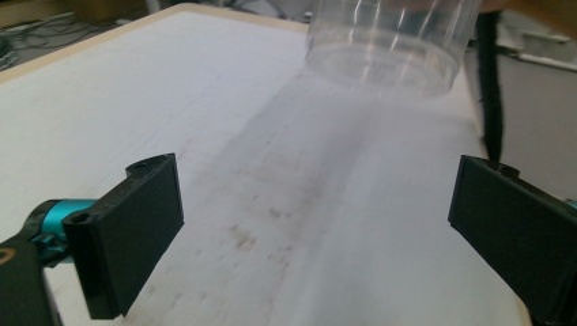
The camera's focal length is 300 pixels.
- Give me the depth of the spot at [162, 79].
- 0.355 m
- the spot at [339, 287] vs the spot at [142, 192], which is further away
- the spot at [339, 287]
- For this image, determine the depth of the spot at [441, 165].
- 0.281 m
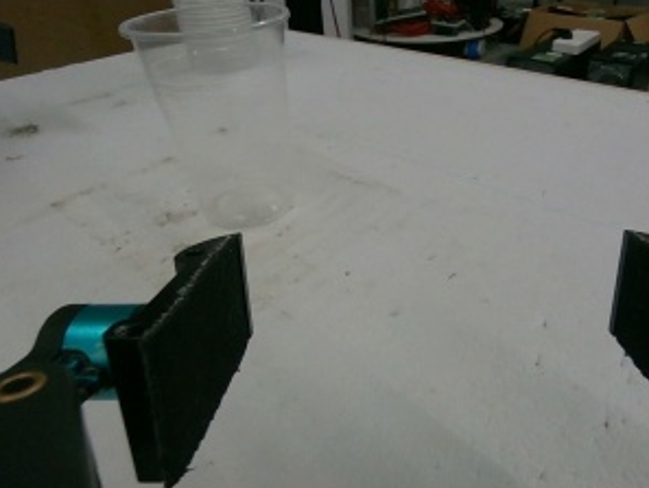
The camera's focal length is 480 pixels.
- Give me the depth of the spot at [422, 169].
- 0.273 m
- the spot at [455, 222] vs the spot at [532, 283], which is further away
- the spot at [455, 222]
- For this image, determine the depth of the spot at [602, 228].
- 0.209 m
